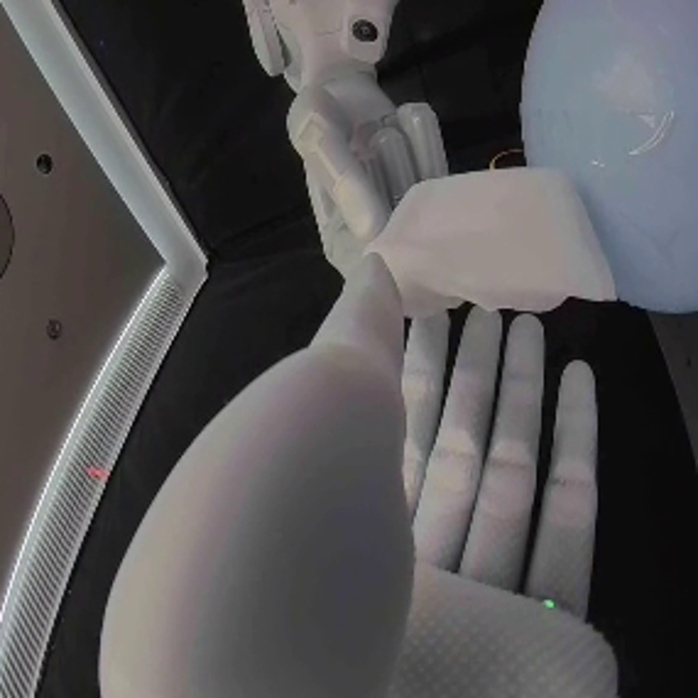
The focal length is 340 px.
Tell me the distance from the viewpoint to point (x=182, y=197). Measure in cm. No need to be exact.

146 cm.

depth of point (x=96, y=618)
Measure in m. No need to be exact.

0.77 m.

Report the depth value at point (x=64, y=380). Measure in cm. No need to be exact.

99 cm.

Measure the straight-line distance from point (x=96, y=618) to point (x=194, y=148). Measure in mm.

1542 mm.

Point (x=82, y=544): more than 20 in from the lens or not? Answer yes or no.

Yes.

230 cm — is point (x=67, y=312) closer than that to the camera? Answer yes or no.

Yes.

